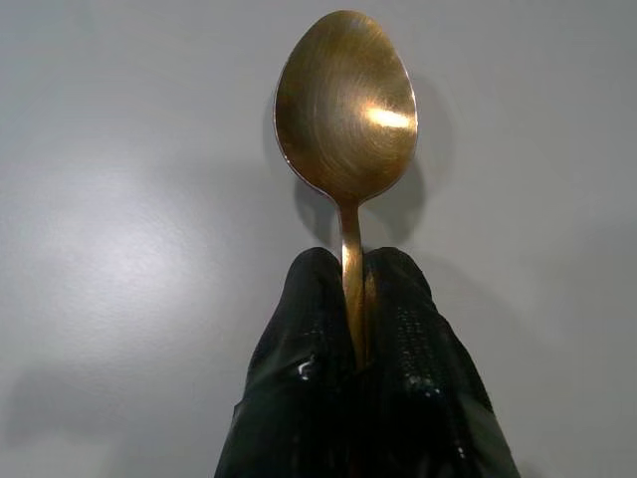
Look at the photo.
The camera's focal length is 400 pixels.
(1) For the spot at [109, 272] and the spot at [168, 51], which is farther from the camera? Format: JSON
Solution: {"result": "spot at [168, 51]"}
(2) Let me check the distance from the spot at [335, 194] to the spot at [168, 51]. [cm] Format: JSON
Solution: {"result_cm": 8.4}
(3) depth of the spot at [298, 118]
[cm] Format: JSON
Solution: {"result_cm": 11.4}
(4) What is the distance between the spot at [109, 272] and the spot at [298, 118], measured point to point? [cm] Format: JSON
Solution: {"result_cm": 6.9}
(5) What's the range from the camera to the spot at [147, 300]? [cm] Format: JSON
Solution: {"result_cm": 11.3}
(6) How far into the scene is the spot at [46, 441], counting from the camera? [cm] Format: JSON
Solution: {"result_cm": 10.1}
